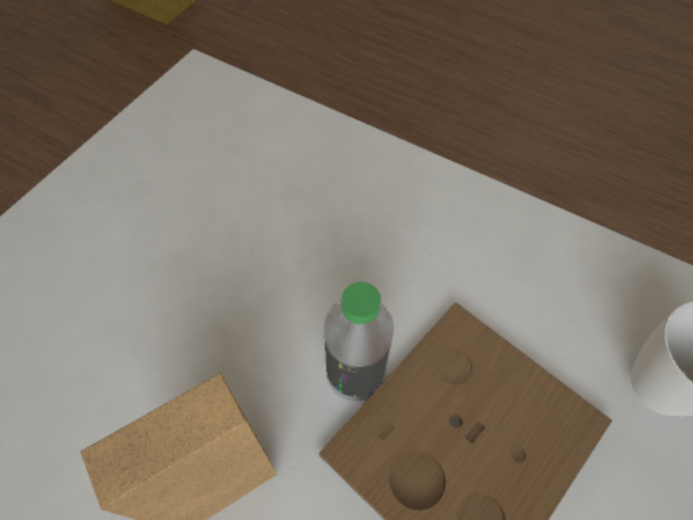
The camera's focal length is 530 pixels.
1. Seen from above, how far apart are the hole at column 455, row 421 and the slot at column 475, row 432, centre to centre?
20 mm
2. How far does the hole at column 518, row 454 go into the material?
4 mm
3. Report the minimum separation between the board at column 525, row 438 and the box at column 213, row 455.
42 mm
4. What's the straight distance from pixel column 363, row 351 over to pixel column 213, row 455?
140 mm
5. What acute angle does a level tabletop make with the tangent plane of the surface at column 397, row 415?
0 deg
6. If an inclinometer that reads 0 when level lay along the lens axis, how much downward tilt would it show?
59 deg
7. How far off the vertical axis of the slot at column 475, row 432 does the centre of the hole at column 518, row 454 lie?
43 mm
